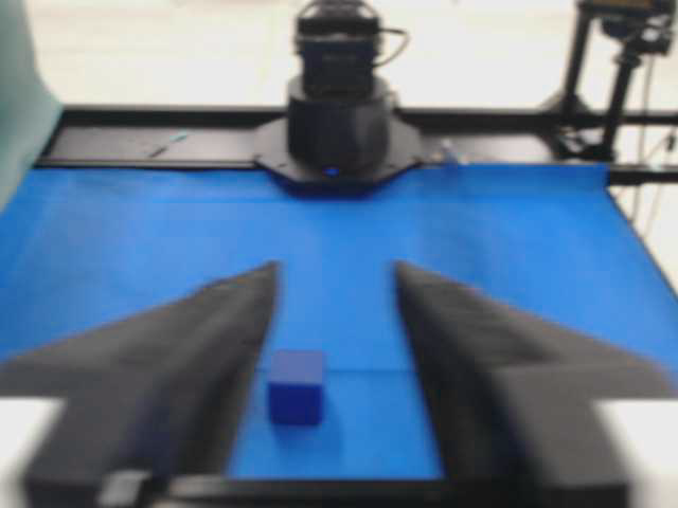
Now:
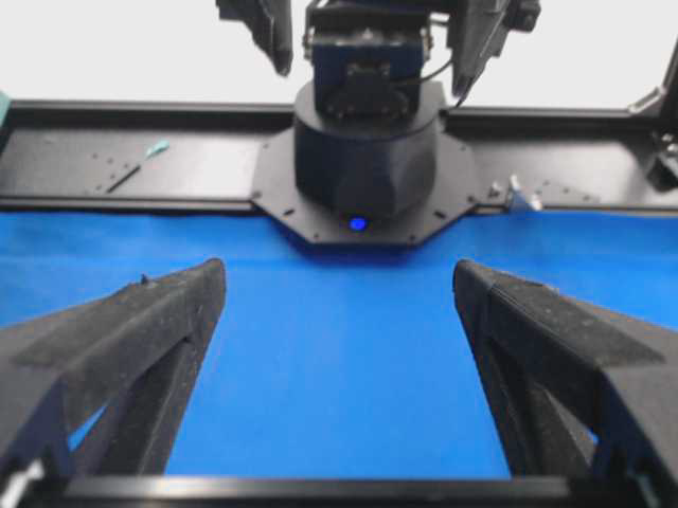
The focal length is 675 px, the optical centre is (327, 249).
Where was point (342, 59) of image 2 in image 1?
[320, 51]
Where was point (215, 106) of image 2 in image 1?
[224, 107]
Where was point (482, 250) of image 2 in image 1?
[424, 190]
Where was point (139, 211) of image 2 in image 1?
[169, 169]
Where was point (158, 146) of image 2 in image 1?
[180, 134]
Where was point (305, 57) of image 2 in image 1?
[294, 53]
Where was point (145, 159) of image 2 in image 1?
[171, 142]
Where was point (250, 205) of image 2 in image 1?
[253, 164]
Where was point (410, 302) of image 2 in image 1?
[371, 220]
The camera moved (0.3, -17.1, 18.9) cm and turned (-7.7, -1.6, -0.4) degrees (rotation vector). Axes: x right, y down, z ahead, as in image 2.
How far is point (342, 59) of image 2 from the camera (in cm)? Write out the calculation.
In image 1: (320, 51)
Lens distortion: small
Corrected for the turn = (320, 51) rotated by (7.7, 1.6, 0.4) degrees = (341, -52)
Disparity in y = -52 - 59 = -111 px
Pixels from centre = -52 - 249 = -301 px
Depth = (focal length × move down - pixels from centre × move ahead) / disparity = (675 × (-17.1) - (-301) × 18.9) / (-111) = (-11542.5 - (-5688.9)) / (-111) = -5853.6 / (-111) = 52.7 cm
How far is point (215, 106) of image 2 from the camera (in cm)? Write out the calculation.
In image 1: (224, 107)
Lens distortion: small
Corrected for the turn = (224, 107) rotated by (7.7, 1.6, 0.4) degrees = (241, 9)
Disparity in y = 9 - 106 = -97 px
Pixels from centre = 9 - 249 = -240 px
Depth = (focal length × move down - pixels from centre × move ahead) / disparity = (675 × (-17.1) - (-240) × 18.9) / (-97) = (-11542.5 - (-4536)) / (-97) = -7006.5 / (-97) = 72.2 cm
